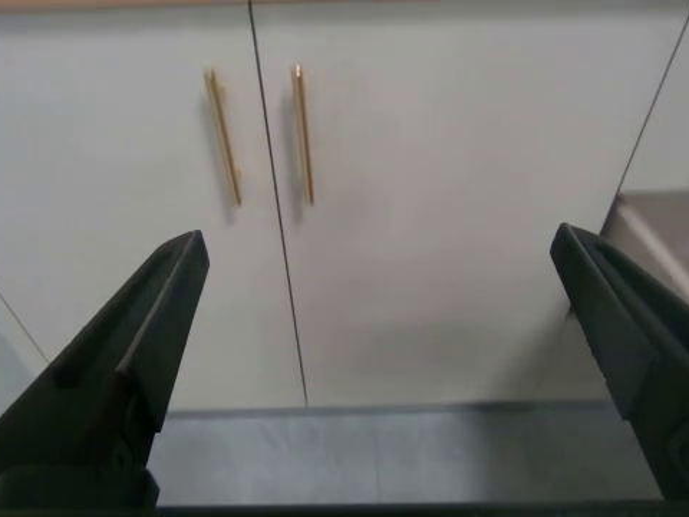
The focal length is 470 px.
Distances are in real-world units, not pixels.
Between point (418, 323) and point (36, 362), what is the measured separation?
1.868ft

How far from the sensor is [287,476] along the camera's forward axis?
2.646 feet

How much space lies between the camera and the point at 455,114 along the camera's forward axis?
0.460 metres

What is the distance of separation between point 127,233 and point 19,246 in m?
0.134

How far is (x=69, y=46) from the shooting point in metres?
0.406

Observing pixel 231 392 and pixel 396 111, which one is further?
pixel 231 392

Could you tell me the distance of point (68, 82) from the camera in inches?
16.78

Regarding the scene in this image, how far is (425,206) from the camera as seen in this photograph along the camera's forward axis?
1.743 ft

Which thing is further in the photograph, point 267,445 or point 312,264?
point 267,445

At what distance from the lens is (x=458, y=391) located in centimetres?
77.5

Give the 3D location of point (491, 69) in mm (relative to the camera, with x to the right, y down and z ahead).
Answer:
(136, -175, 433)

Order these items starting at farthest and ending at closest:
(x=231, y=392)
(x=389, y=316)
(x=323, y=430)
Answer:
1. (x=323, y=430)
2. (x=231, y=392)
3. (x=389, y=316)

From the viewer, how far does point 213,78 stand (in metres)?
0.408

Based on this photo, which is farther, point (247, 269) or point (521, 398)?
point (521, 398)

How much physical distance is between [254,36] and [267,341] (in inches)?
16.21

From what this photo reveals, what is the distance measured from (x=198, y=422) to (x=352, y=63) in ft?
2.363

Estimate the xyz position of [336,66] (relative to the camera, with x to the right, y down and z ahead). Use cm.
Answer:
(-0.8, -17.4, 42.4)

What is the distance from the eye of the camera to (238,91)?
1.431 feet

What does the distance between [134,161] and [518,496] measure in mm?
781

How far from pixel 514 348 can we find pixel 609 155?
0.324m

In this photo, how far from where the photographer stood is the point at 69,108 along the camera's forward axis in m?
0.442

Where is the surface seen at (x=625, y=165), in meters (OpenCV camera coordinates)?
(0.308, -0.102, 0.509)

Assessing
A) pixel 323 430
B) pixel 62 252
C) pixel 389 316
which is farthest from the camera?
pixel 323 430
